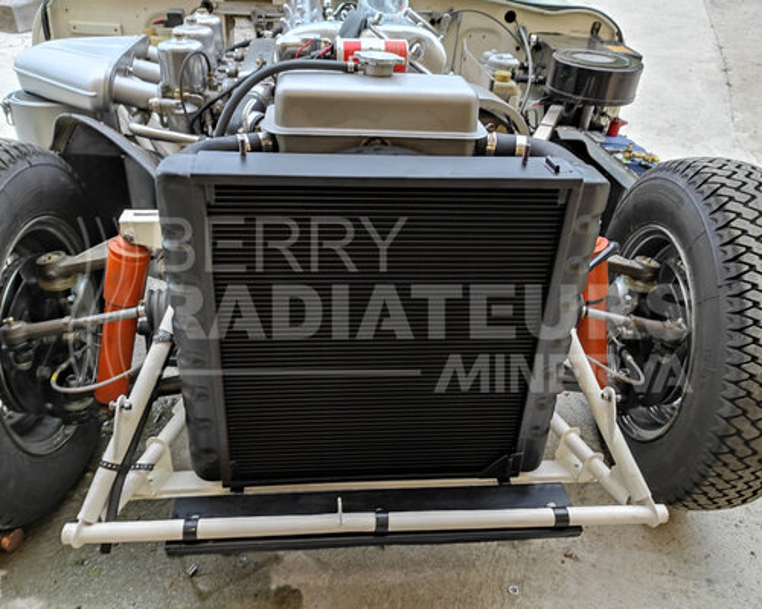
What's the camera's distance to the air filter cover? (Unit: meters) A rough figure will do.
2.1
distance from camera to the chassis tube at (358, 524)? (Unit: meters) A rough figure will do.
1.3
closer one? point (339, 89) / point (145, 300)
point (339, 89)
